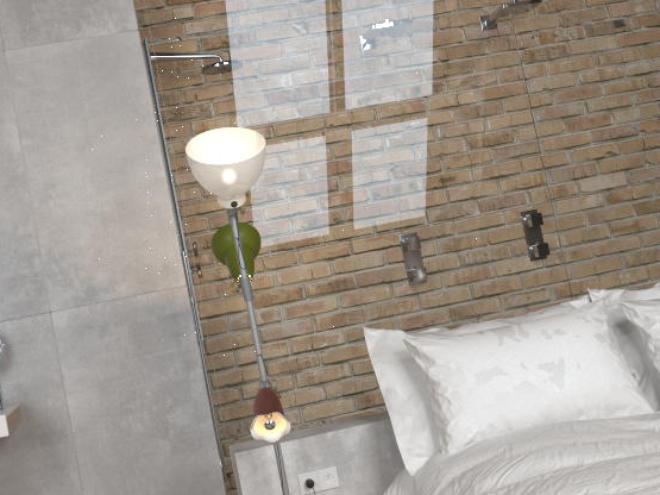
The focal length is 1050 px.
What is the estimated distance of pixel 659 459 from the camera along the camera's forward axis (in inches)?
110

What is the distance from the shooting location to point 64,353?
4372 mm

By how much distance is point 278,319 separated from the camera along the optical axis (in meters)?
3.92

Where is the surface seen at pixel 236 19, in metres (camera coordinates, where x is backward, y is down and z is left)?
(-3.96, -0.86, 0.36)

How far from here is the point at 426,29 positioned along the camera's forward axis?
4.10 m

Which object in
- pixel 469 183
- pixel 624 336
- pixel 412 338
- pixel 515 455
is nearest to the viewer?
pixel 515 455

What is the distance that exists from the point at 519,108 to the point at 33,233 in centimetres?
205

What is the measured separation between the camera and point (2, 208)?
4357 millimetres

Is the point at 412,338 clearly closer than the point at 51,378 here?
Yes

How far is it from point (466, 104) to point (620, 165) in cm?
67

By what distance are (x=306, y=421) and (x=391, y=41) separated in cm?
148

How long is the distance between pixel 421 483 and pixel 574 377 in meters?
0.61

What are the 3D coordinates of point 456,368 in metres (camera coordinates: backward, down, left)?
(-3.46, 0.39, -0.41)

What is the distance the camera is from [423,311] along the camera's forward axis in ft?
13.2

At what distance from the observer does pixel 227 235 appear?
3.69 meters

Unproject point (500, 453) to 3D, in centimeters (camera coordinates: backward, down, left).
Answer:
(-320, 61, -50)

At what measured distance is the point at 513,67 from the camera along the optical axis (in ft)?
13.6

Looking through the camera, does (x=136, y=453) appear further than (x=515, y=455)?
Yes

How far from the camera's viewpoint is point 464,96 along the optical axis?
4.11 metres

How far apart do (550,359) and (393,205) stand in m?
0.89

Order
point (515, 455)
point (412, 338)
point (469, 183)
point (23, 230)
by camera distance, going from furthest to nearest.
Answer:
point (23, 230)
point (469, 183)
point (412, 338)
point (515, 455)

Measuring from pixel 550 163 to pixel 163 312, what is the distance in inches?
67.1

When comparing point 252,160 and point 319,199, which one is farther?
point 319,199
